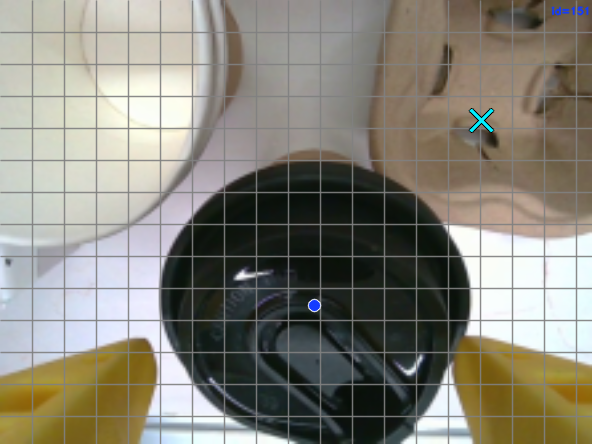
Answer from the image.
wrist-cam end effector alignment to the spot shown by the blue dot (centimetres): right by 0.3 / up by 1.7
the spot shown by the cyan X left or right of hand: right
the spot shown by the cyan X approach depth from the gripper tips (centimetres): 9.3
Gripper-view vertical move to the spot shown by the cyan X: up
